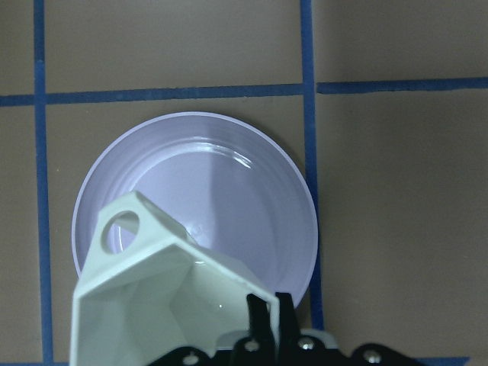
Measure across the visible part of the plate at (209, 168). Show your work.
Physical size ~ 18.9 cm
Opposite edges: (82, 184), (316, 218)
Size in the image = sqrt((316 - 82)**2 + (218 - 184)**2) = 236 px
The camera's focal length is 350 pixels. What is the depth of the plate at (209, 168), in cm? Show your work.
Depth = focal length * physical size / size in the image = 350 * 18.9 / 236 = 28.0 cm
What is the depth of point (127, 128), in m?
0.309
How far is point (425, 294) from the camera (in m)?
0.301
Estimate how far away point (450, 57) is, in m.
0.298
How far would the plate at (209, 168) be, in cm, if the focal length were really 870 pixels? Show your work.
Depth = focal length * physical size / size in the image = 870 * 18.9 / 236 = 69.7 cm
